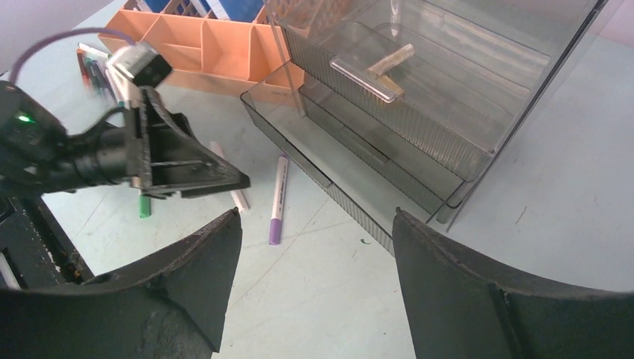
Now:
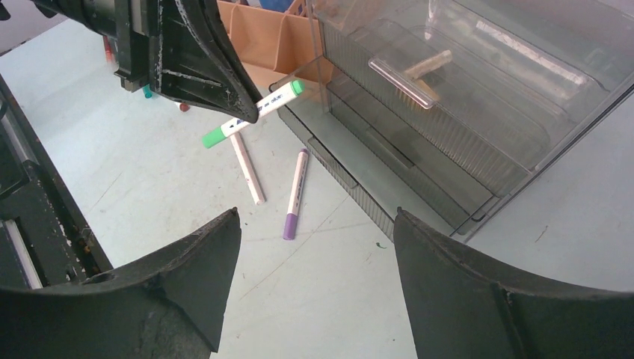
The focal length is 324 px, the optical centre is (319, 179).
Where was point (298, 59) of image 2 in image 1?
[269, 66]
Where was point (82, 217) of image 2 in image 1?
[70, 242]
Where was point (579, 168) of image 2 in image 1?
[552, 147]
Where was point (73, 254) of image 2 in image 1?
[63, 280]
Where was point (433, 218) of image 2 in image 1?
[414, 210]
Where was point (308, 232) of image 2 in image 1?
[293, 235]
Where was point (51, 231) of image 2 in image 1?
[39, 259]
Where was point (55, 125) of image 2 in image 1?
hidden
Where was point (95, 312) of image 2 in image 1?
on the gripper
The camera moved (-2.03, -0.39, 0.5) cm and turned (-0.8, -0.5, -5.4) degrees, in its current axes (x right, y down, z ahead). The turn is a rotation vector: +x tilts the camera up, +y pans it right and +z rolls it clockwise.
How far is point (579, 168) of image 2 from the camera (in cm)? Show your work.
Match in image 1: (552, 147)
Lens distortion: small
Corrected for the turn = (552, 147) rotated by (0.8, 0.5, 5.4) degrees = (559, 165)
Parallax in x = 559 - 579 = -20 px
Pixels from centre = 559 - 319 = 240 px
Depth = (focal length * move right - pixels from centre * move ahead) / parallax = (324 * (-2.03) - 240 * 0.5) / (-20) = (-657.72 - 120) / (-20) = -777.72 / (-20) = 38.9 cm
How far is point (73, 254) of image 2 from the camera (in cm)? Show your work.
Match in image 1: (63, 280)
Lens distortion: small
Corrected for the turn = (63, 280) rotated by (0.8, 0.5, 5.4) degrees = (60, 250)
Parallax in x = 60 - 73 = -13 px
Pixels from centre = 60 - 319 = -259 px
Depth = (focal length * move right - pixels from centre * move ahead) / parallax = (324 * (-2.03) - (-259) * 0.5) / (-13) = (-657.72 - (-129.5)) / (-13) = -528.22 / (-13) = 40.6 cm
